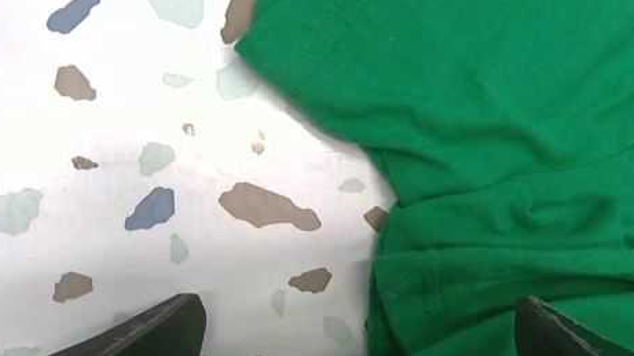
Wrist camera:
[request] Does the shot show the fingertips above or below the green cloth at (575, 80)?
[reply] below
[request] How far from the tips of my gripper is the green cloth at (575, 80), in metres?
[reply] ~0.121 m
